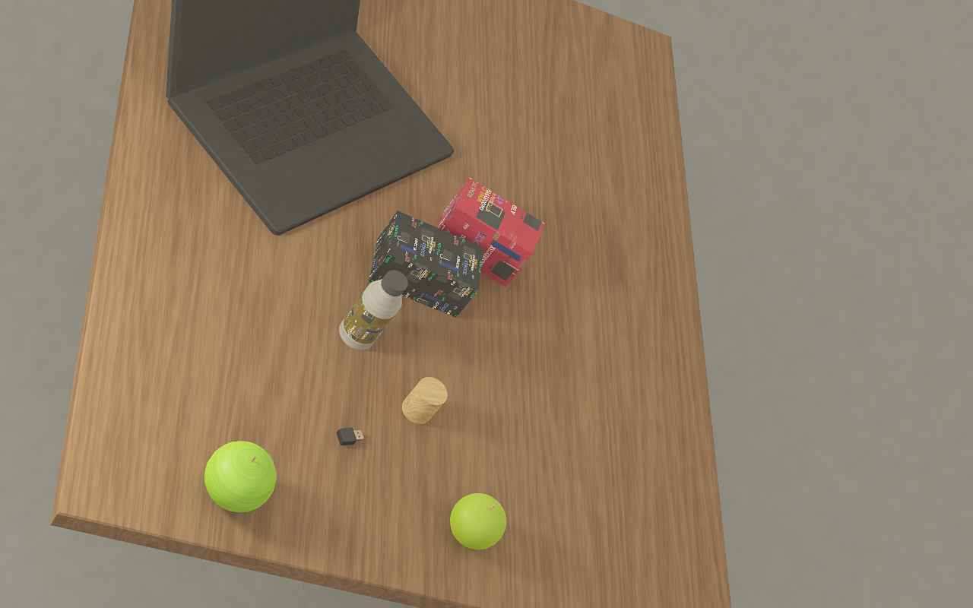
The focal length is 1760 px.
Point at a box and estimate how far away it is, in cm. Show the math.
Location: (429, 263)
Edges: (376, 243), (477, 285)
Size in the image = √((477 − 376)² + (285 − 243)²) = 109 px
Actual size ≈ 14.2 cm
Distance = focal length × actual size / size in the image = 1760 × 14.2 / 109 = 229.3 cm
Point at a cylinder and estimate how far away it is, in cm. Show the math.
Location: (424, 400)
Edges: (409, 419), (440, 381)
Size in the image = √((440 − 409)² + (419 − 381)²) = 49 px
Actual size ≈ 6.0 cm
Distance = focal length × actual size / size in the image = 1760 × 6.0 / 49 = 215.5 cm
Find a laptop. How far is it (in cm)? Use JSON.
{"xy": [293, 105], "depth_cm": 237.9}
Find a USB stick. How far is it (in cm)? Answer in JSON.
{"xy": [349, 436], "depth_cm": 211.3}
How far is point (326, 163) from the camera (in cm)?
234.8
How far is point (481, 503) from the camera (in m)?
2.084
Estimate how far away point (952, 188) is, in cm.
414.8
